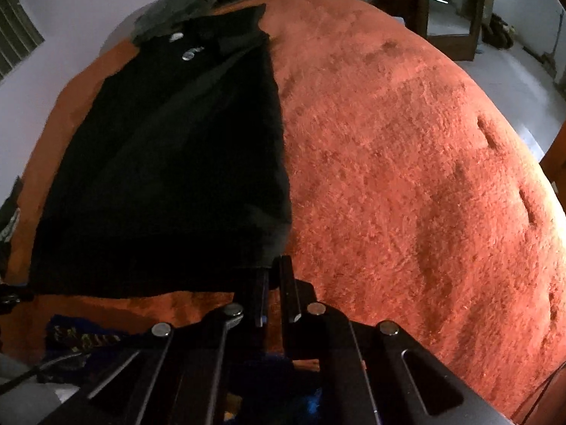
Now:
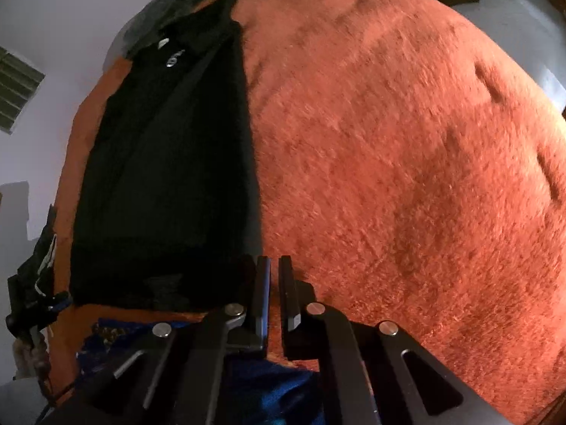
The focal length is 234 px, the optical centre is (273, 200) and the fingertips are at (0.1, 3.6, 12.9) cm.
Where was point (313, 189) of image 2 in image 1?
[349, 195]
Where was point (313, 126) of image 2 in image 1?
[348, 142]
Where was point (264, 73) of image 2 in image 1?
[297, 87]
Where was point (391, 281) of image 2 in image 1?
[415, 277]
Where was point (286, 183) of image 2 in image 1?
[322, 186]
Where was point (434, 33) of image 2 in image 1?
[449, 87]
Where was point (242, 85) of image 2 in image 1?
[274, 92]
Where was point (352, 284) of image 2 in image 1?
[383, 280]
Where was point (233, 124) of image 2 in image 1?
[264, 127]
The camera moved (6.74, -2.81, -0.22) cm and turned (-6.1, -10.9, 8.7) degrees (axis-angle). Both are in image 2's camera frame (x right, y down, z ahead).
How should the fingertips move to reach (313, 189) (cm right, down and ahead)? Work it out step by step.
Same point in image 1: (349, 195)
Lens distortion: small
Corrected for the turn = (349, 195) rotated by (6.1, 10.9, -8.7) degrees = (399, 152)
Parallax in x = 399 − 313 = 86 px
Pixels from centre = 399 − 273 = 126 px
Depth = (focal length × move right − pixels from centre × move ahead) ÷ parallax = (234 × 6.74 − 126 × (-0.22)) ÷ 86 = (1577.16 − (-27.72)) ÷ 86 = 1604.88 ÷ 86 = 18.7 cm
Right of the camera = (x − centre x) × depth ÷ focal length = (313 − 273) × 18.7 ÷ 234 = 3.2 cm
Down from the camera = (y − centre y) × depth ÷ focal length = (189 − 200) × 18.7 ÷ 234 = -0.9 cm
From the fingertips = (right, down, depth) − fingertips = (3.2, -0.9, 18.7) − (0.1, 3.6, 12.9) = (3.1, -4.5, 5.8) cm
Between the fingers? no
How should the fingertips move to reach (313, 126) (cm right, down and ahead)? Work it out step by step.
Same point in image 1: (348, 142)
Lens distortion: small
Corrected for the turn = (348, 142) rotated by (6.1, 10.9, -8.7) degrees = (392, 93)
Parallax in x = 392 − 313 = 79 px
Pixels from centre = 392 − 273 = 119 px
Depth = (focal length × move right − pixels from centre × move ahead) ÷ parallax = (234 × 6.74 − 119 × (-0.22)) ÷ 79 = (1577.16 − (-26.18)) ÷ 79 = 1603.34 ÷ 79 = 20.3 cm
Right of the camera ≈ 3.6 cm
Down from the camera ≈ -6.8 cm
From the fingertips = (right, down, depth) − fingertips = (3.6, -6.8, 20.3) − (0.1, 3.6, 12.9) = (3.5, -10.4, 7.4) cm
Between the fingers? no
